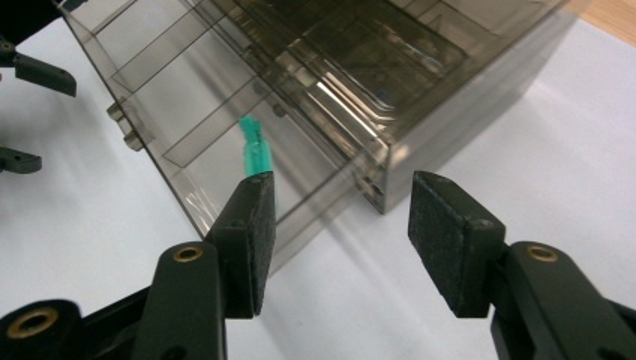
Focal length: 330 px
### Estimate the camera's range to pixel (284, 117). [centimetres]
25.8

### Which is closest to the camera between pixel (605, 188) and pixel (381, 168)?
pixel (381, 168)

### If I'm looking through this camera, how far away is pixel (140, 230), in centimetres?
24.8

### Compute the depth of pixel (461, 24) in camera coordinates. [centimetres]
25.6

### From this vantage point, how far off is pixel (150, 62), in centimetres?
20.3

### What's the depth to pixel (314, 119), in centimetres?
24.5

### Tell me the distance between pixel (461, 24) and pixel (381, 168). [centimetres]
18.0

